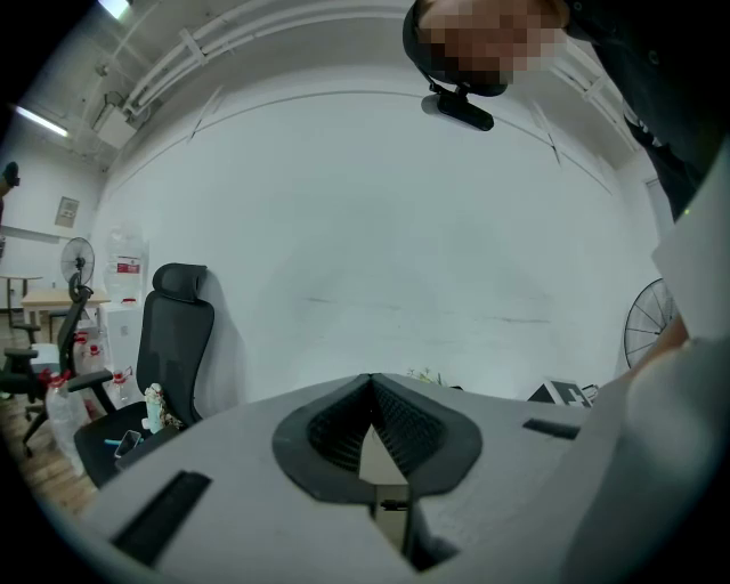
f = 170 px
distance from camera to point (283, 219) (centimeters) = 62.0
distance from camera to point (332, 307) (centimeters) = 59.9
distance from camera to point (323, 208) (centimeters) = 61.7
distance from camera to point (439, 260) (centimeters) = 59.5
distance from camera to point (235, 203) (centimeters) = 63.3
